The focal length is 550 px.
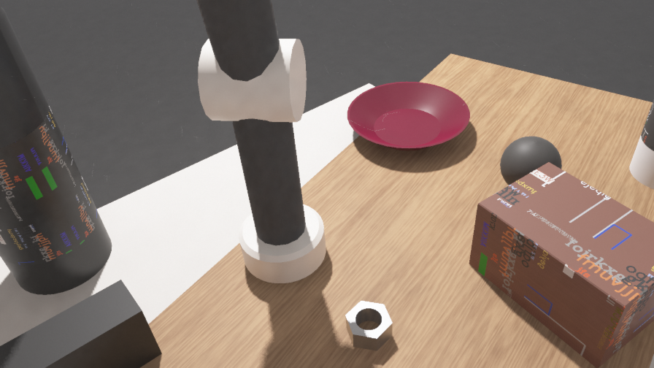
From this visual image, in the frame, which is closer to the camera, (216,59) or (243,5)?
(243,5)

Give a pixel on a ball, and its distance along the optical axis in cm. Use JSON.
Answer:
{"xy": [527, 158], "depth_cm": 51.0}

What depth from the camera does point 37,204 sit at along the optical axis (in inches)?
17.02

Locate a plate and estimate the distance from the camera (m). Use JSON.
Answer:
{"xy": [408, 115], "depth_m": 0.662}

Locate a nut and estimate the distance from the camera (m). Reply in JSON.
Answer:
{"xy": [370, 336], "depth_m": 0.412}

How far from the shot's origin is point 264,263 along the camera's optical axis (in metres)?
0.460

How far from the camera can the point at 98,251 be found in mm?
500

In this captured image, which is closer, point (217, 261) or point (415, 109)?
point (217, 261)

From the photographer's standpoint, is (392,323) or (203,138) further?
(203,138)

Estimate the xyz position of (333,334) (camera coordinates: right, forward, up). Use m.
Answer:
(0.006, 0.436, -0.120)

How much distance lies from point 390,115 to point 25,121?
1.312ft

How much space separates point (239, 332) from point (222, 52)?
0.226 meters

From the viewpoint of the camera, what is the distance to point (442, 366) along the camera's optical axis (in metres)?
0.407

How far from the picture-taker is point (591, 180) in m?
0.554

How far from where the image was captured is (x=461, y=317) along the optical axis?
1.442 ft

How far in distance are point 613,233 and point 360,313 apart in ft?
0.650

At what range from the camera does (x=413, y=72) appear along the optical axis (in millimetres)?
2241

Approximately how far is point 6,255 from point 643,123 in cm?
66.4

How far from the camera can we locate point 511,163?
520mm

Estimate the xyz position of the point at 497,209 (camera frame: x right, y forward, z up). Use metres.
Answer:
(0.133, 0.426, -0.020)
